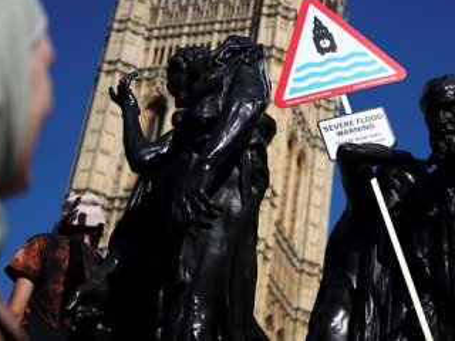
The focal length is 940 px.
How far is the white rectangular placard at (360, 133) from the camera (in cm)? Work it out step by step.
Endpoints: (323, 141), (391, 125)
True size ≈ 32.3 cm
Size in pixels = √((391 − 323)² + (141 − 125)²) = 70 px
Distance from the camera = focal length × true size / size in pixels = 940 × 32.3 / 70 = 433.7 cm
